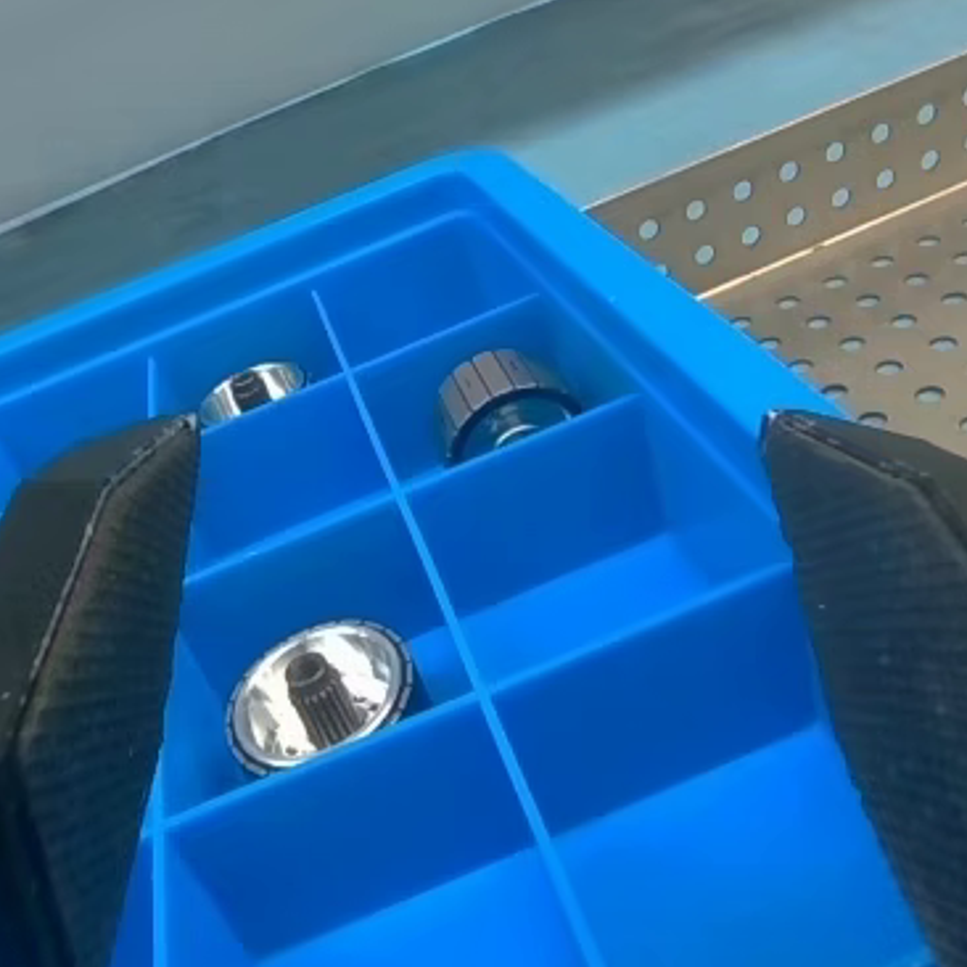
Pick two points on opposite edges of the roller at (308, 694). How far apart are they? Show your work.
Physical size: about 3.2 cm
Edges: (229, 728), (407, 652)
Size in the image = sqrt((407 - 229)^2 + (728 - 652)^2) = 194 px
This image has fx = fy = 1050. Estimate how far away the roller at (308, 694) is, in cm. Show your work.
Distance = focal length * physical size / size in the image = 1050 * 3.2 / 194 = 17.3 cm
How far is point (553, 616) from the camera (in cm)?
19.8
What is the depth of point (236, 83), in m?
0.593
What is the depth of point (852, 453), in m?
0.085
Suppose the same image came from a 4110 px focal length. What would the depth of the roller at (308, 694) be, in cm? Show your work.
Distance = focal length * physical size / size in the image = 4110 * 3.2 / 194 = 67.8 cm
